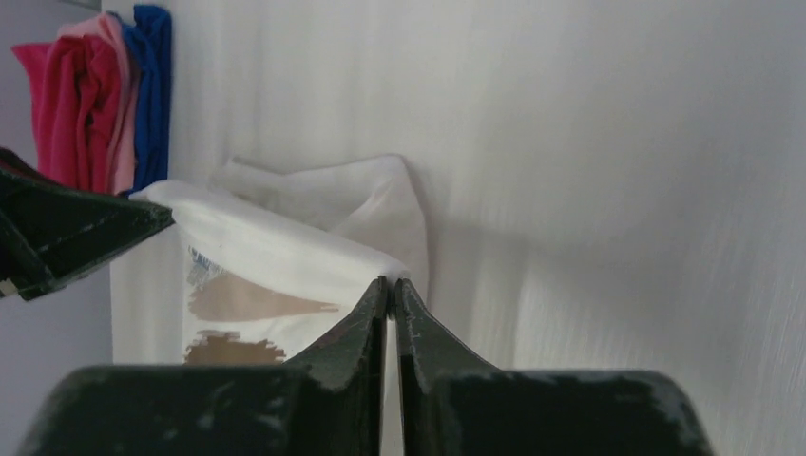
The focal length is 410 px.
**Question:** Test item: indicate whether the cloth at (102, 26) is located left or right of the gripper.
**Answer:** With respect to the fingers, the cloth at (102, 26) is located on the left.

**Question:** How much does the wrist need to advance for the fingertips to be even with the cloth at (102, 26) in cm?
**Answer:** In the pointing direction, the distance still to close between the jaws and the cloth at (102, 26) is 31.5 centimeters.

